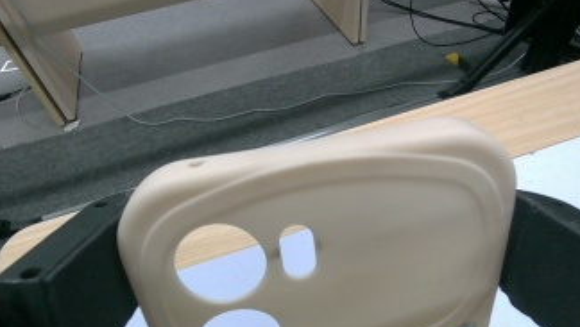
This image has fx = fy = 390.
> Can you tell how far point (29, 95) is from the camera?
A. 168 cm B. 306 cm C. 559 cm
A
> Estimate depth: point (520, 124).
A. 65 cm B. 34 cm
B
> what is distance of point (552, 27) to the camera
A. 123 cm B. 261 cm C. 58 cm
A
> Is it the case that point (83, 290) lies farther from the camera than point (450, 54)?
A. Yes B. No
B
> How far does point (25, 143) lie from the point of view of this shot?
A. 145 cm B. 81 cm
A
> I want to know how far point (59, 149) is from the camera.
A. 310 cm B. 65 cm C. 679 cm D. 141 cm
D
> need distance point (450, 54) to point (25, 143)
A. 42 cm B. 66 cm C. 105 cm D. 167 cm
D
